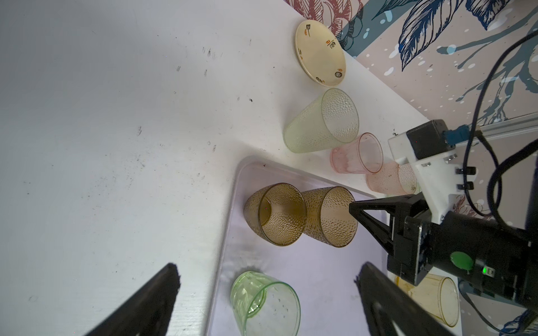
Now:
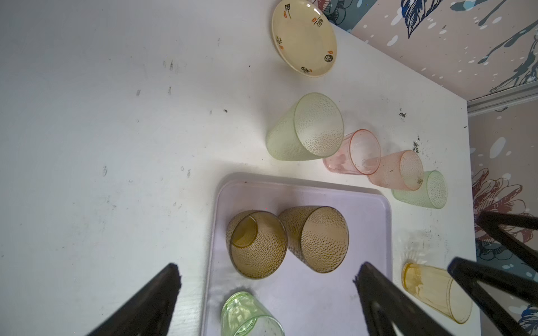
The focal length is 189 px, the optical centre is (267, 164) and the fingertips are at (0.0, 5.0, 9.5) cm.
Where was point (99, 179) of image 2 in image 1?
[133, 137]
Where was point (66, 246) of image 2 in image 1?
[92, 195]
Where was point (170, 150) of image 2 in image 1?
[200, 125]
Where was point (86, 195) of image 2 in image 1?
[118, 150]
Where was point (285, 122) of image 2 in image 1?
[311, 110]
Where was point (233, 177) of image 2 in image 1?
[253, 159]
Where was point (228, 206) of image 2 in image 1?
[247, 185]
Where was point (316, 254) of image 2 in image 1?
[327, 232]
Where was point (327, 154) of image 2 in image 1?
[345, 141]
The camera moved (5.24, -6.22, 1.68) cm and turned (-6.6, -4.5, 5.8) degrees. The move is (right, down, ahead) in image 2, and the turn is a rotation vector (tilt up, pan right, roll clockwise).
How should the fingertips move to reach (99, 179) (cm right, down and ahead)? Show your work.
Match in image 1: (133, 137)
Lens distortion: small
Corrected for the turn = (133, 137) rotated by (6.6, 4.5, -5.8) degrees = (149, 129)
Parallax in x = 149 − 99 = 50 px
Pixels from centre = 149 − 267 = -118 px
Depth = (focal length × move right − pixels from centre × move ahead) / parallax = (189 × 5.24 − (-118) × 1.68) / 50 = (990.36 − (-198.24)) / 50 = 1188.6 / 50 = 23.8 cm
Right of the camera = (x − centre x) × depth / focal length = (99 − 267) × 23.8 / 189 = -21.2 cm
Down from the camera = (y − centre y) × depth / focal length = (179 − 164) × 23.8 / 189 = 1.9 cm
Offset = (right, down, depth) − fingertips = (-21.2, 1.9, 23.8) − (0.0, 5.0, 9.5) = (-21.2, -3.1, 14.3) cm
Between the fingers? no
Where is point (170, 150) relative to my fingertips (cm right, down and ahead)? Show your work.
Match in image 1: (200, 125)
Lens distortion: small
Corrected for the turn = (200, 125) rotated by (6.6, 4.5, -5.8) degrees = (210, 109)
Parallax in y = 109 − 150 = -41 px
Pixels from centre = 109 − 164 = -55 px
Depth = (focal length × move down − pixels from centre × move ahead) / parallax = (189 × (-6.22) − (-55) × 1.68) / (-41) = (-1175.58 − (-92.4)) / (-41) = -1083.18 / (-41) = 26.4 cm
Right of the camera ≈ -13.5 cm
Down from the camera ≈ -1.8 cm
Offset = (right, down, depth) − fingertips = (-13.5, -1.8, 26.4) − (0.0, 5.0, 9.5) = (-13.5, -6.8, 16.9) cm
Between the fingers? no
